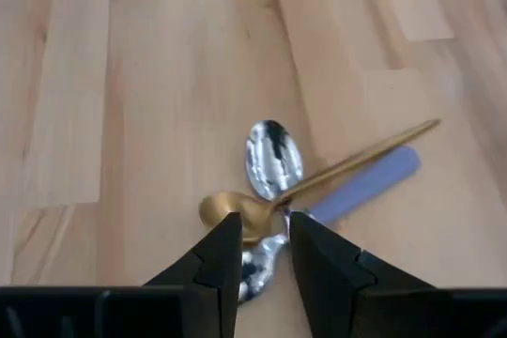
Q1. To hide the lilac handle at pixel <366, 191>, which half of the photo should you cover, the right or left?
A1. right

Q2. If the lilac handle at pixel <366, 191> is the target, which direction of camera turn would correct the aim, right or left?
A2. right

